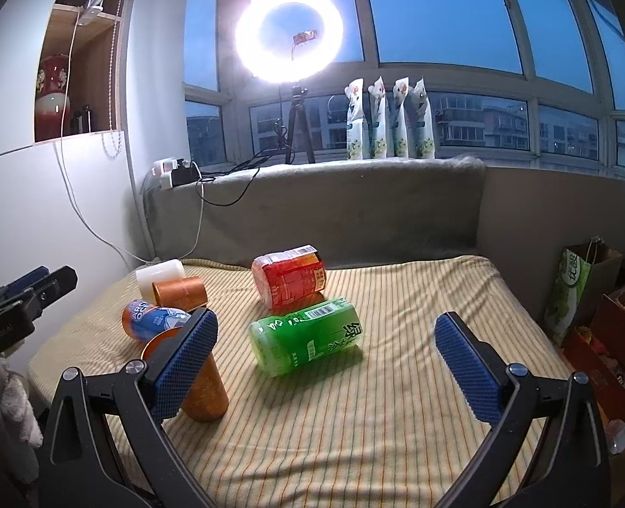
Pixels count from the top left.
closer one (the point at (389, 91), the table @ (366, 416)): the table @ (366, 416)
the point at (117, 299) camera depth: 18.0 inches
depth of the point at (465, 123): 41.3 inches
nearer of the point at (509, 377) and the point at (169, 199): the point at (509, 377)
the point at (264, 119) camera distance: 48.6 inches
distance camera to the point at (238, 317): 15.4 inches
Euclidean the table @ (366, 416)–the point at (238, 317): 9.9 inches
